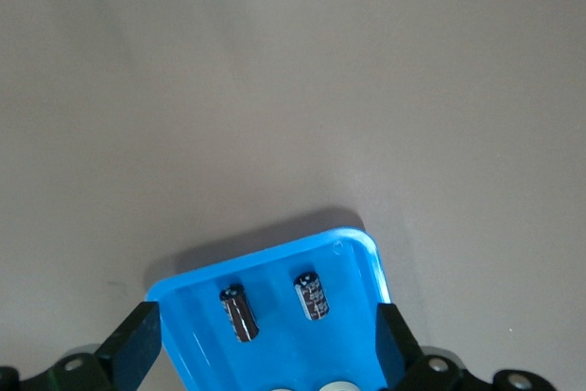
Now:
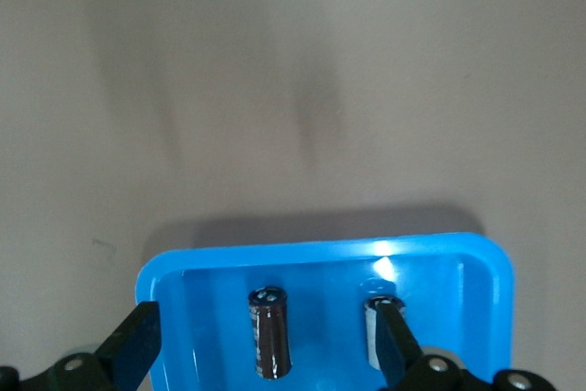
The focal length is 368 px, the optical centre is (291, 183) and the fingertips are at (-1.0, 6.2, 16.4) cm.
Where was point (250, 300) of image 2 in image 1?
[221, 297]
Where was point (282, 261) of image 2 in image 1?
[236, 269]
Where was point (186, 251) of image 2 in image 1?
[172, 277]
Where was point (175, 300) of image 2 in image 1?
[174, 311]
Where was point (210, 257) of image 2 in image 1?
[189, 277]
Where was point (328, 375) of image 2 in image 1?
[286, 330]
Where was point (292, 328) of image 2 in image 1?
[253, 307]
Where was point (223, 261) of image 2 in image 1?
[196, 280]
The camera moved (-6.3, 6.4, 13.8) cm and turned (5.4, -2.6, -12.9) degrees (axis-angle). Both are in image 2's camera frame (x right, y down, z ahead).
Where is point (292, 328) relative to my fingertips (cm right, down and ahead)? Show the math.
Match in image 1: (253, 307)
Lens distortion: small
Without the rotation = (253, 307) rotated by (-5.4, 2.6, 12.9) degrees = (237, 336)
Disparity in x = 237 - 292 = -55 px
Pixels from centre = 237 - 291 = -54 px
Depth = (focal length * move right - pixels from centre * move ahead) / disparity = (368 * (-6.3) - (-54) * 13.8) / (-55) = (-2318.4 - (-745.2)) / (-55) = -1573.2 / (-55) = 28.6 cm
Right of the camera = (x - centre x) * depth / focal length = (292 - 291) * 28.6 / 368 = 0.1 cm
Down from the camera = (y - centre y) * depth / focal length = (328 - 183) * 28.6 / 368 = 11.3 cm
From the fingertips = (right, down, depth) - fingertips = (0.1, 11.3, 28.6) - (-1.0, 6.2, 16.4) = (1.1, 5.1, 12.2) cm
Would the fingertips close on that exact spot? no
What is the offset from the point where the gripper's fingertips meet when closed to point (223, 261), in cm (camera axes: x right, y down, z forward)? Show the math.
Match in image 1: (196, 280)
Lens distortion: small
Without the rotation = (196, 280) rotated by (-5.4, 2.6, 12.9) degrees = (188, 294)
Disparity in x = 188 - 223 = -35 px
Pixels from centre = 188 - 291 = -103 px
Depth = (focal length * move right - pixels from centre * move ahead) / disparity = (368 * (-6.3) - (-103) * 13.8) / (-35) = (-2318.4 - (-1421.4)) / (-35) = -897 / (-35) = 25.6 cm
Right of the camera = (x - centre x) * depth / focal length = (223 - 291) * 25.6 / 368 = -4.7 cm
Down from the camera = (y - centre y) * depth / focal length = (261 - 183) * 25.6 / 368 = 5.4 cm
From the fingertips = (right, down, depth) - fingertips = (-4.7, 5.4, 25.6) - (-1.0, 6.2, 16.4) = (-3.7, -0.8, 9.2) cm
Would the fingertips close on that exact spot? no
